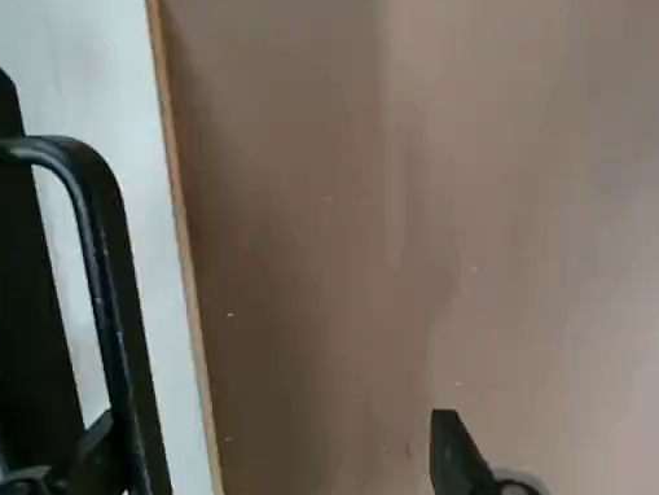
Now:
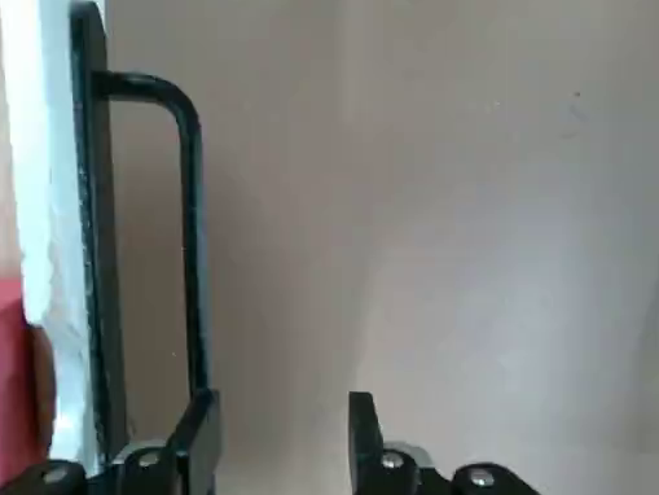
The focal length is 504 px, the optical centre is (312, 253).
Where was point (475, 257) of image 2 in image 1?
out of view
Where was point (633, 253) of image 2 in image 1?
out of view
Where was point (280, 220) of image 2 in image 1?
[595, 244]
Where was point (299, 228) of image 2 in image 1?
[620, 254]
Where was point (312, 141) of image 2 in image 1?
[650, 146]
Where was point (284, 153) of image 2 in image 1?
[609, 162]
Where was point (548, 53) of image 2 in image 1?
out of view
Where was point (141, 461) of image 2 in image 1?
on the gripper
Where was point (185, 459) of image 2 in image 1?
on the gripper
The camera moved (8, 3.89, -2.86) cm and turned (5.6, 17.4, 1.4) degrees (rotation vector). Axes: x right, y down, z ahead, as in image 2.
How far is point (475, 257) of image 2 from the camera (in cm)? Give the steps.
In image 1: out of view, so can't triangulate
Estimated depth ≈ 32.9 cm
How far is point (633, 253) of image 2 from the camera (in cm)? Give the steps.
In image 1: out of view, so can't triangulate
Estimated depth ≈ 34.5 cm
